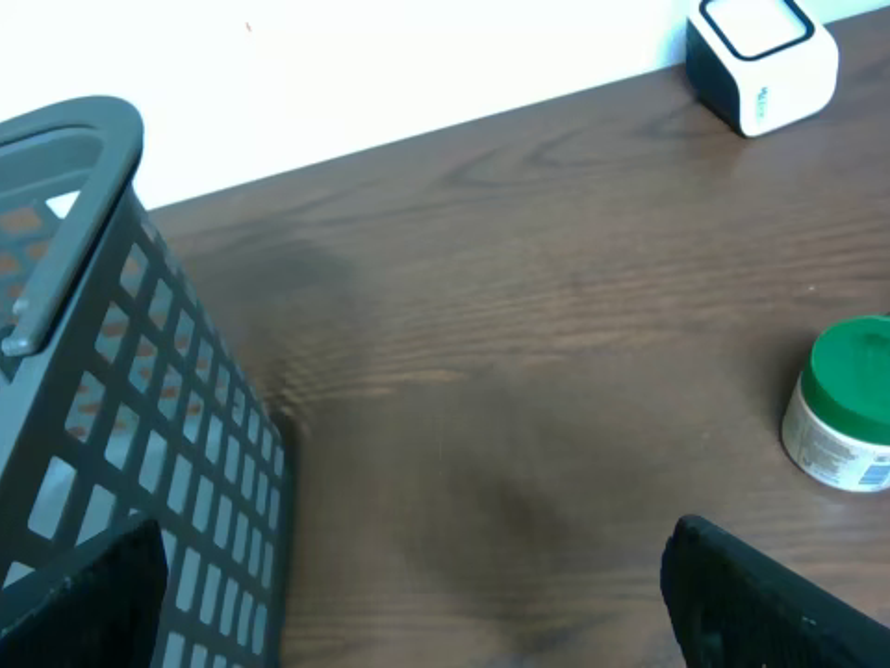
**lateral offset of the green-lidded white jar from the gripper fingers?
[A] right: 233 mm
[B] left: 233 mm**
A

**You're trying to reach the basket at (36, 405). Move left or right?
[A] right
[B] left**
B

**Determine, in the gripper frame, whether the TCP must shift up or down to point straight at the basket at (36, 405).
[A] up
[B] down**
B

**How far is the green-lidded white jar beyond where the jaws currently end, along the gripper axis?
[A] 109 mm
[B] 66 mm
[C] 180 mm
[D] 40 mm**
C

